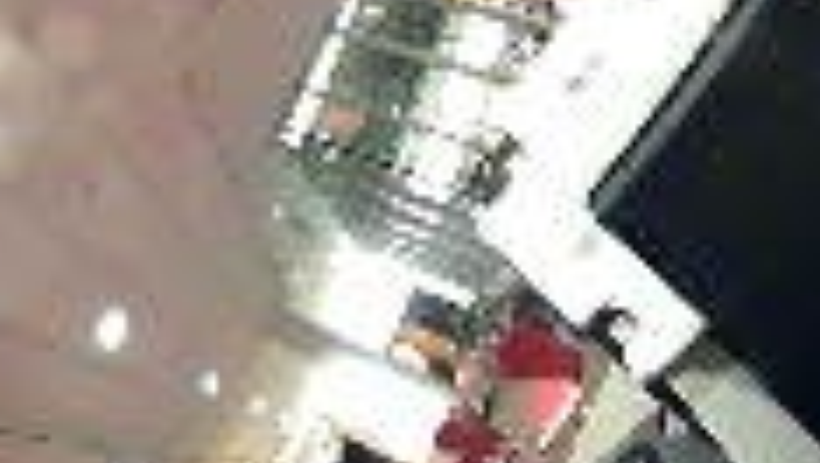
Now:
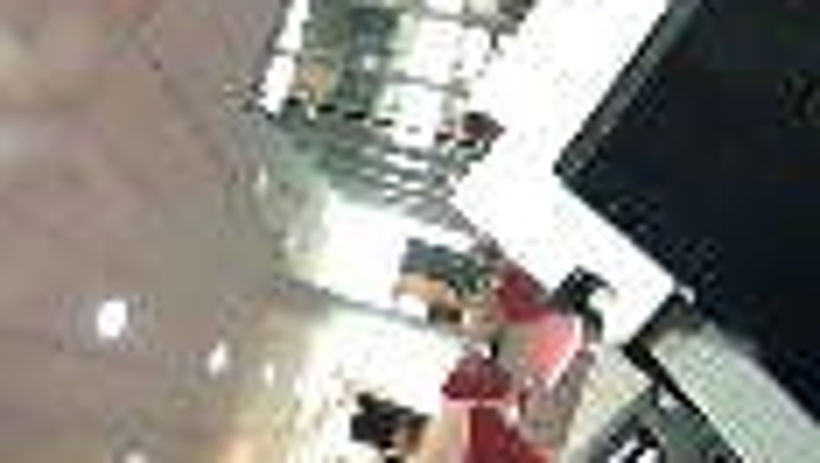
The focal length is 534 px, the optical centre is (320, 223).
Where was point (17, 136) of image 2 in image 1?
[49, 137]
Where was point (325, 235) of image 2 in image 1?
[331, 275]
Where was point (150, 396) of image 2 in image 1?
[138, 412]
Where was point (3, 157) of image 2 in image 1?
[32, 156]
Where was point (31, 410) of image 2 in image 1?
[19, 408]
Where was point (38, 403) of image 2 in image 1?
[27, 402]
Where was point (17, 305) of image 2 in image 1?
[22, 301]
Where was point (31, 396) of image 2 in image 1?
[22, 394]
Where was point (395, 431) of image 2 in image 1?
out of view
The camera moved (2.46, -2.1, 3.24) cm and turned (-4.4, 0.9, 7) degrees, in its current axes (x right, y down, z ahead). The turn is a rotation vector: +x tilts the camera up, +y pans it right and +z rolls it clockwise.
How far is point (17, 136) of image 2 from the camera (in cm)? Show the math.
Same point in image 1: (49, 137)
Lens distortion: too large to triangulate
Depth by eye ≈ 228.1 cm
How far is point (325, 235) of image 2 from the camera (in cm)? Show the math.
Same point in image 1: (331, 275)
Lens distortion: small
Without the rotation = (331, 275) rotated by (4.4, -0.9, -7) degrees = (326, 233)
Parallax in y = 233 - 235 = -2 px, too small to triangulate
Depth by eye ≈ 551.2 cm
